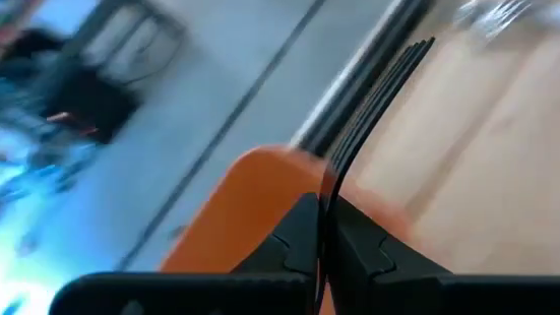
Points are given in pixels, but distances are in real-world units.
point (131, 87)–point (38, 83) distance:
2.0 ft.
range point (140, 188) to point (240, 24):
4.1 ft.
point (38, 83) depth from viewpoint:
7.3 ft.
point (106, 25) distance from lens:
8.3 ft.
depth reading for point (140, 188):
6.7 ft.
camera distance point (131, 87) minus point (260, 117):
3.1 ft.
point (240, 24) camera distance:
7.4 ft.
